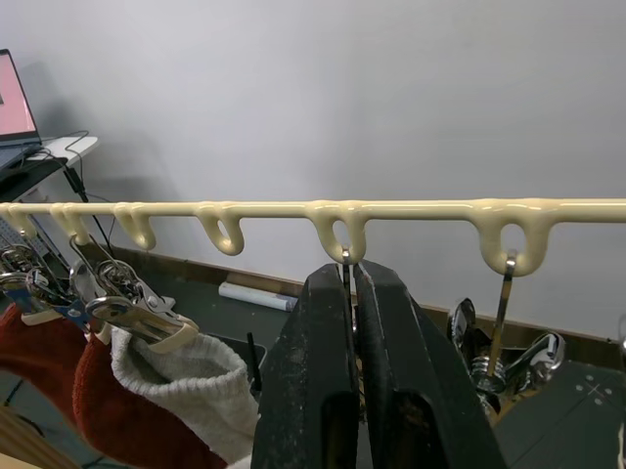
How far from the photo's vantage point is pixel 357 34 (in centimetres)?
69.2

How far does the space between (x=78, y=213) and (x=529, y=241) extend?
0.462 feet

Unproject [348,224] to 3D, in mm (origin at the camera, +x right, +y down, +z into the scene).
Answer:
(10, -3, 108)

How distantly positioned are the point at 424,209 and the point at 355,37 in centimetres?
69.7

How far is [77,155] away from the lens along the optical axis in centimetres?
93.8

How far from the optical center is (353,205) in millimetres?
104

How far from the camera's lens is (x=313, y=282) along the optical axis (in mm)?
85

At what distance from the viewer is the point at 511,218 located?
0.301 ft

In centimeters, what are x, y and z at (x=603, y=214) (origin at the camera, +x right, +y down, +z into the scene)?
(6.8, -0.5, 8.8)

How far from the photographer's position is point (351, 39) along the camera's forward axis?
70.0 cm

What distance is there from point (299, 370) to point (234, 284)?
48.28 inches

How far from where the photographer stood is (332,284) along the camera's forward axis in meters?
0.08

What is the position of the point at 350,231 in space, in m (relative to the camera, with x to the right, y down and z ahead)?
(0.011, -0.001, 0.109)

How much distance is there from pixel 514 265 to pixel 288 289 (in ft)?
3.63

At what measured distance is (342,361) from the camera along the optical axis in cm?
6.3

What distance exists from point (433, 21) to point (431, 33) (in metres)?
0.02

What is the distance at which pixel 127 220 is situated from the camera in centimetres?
13.9
